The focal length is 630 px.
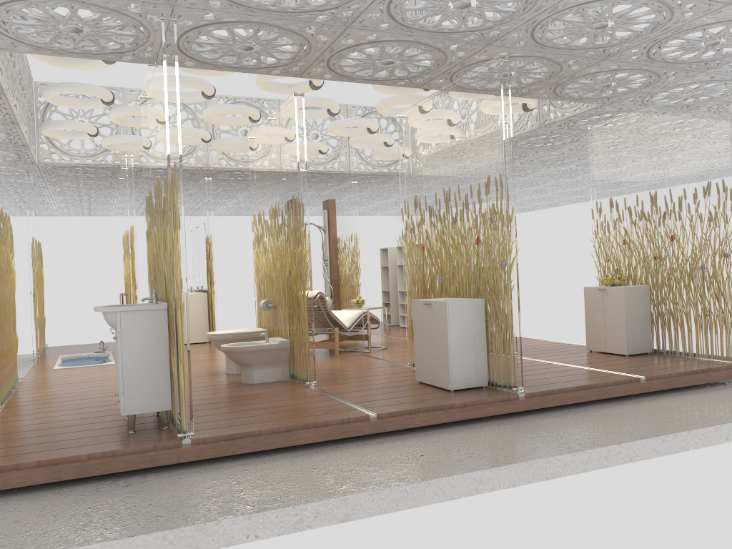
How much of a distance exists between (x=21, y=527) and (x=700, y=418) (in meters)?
4.31

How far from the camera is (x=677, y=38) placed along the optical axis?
5.21 metres

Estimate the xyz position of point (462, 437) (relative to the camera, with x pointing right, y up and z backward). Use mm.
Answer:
(654, -1103, -4281)

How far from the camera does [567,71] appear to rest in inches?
236

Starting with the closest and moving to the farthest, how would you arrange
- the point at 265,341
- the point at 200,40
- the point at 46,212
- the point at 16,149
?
the point at 200,40 → the point at 265,341 → the point at 16,149 → the point at 46,212

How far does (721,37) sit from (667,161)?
4.94 ft

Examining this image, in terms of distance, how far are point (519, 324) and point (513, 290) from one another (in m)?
0.27

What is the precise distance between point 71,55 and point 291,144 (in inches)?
74.0

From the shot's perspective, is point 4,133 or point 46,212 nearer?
point 4,133

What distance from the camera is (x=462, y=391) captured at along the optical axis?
507 centimetres

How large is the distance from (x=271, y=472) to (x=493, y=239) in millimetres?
2524

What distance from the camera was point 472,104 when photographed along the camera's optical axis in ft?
17.2

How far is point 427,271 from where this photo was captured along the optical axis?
6.06 metres

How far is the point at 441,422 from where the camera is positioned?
452cm

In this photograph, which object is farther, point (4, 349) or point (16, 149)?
point (16, 149)

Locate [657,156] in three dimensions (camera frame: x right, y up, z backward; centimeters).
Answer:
(303, 122, -660)

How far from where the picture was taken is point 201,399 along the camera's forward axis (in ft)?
17.1

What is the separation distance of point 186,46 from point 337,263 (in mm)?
6626

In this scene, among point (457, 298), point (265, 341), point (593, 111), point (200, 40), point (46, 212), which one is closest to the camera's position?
point (200, 40)

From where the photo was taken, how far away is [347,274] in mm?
11315

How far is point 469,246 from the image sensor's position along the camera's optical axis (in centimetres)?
538

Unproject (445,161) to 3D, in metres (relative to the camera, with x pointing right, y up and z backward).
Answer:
(0.71, 1.01, -5.68)
